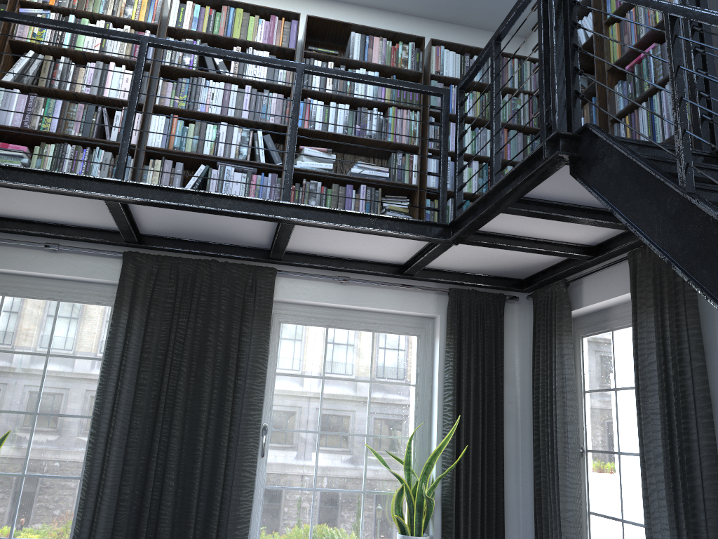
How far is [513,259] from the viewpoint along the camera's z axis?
388cm

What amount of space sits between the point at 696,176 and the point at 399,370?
245 centimetres

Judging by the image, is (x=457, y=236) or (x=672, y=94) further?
(x=457, y=236)

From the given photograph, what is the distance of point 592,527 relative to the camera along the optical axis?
358cm

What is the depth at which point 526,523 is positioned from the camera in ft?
13.0

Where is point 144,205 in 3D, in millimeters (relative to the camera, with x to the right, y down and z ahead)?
(-1070, -196, 3104)

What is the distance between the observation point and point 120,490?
341cm

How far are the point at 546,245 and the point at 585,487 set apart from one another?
1.46 meters

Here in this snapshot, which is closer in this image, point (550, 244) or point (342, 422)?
point (550, 244)

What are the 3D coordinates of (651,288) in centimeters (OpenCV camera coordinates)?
(139, 21, 296)

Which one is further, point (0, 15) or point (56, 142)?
point (56, 142)

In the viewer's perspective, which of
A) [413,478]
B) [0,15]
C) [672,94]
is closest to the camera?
[672,94]

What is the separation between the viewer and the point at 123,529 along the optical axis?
3.38 meters

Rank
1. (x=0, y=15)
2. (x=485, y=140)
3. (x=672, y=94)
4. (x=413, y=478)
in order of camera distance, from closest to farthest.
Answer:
(x=672, y=94) → (x=0, y=15) → (x=413, y=478) → (x=485, y=140)

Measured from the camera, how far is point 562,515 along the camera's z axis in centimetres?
343

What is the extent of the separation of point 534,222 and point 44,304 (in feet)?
9.71

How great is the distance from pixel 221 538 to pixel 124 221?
6.11 feet

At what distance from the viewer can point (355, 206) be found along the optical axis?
402cm

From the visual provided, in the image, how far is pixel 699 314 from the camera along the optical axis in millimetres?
2702

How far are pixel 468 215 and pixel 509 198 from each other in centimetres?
46

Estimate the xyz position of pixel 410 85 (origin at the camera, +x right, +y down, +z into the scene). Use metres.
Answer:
(0.30, -0.91, 3.56)

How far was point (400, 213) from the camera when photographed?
13.4 feet

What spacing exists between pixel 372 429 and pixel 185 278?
154 centimetres
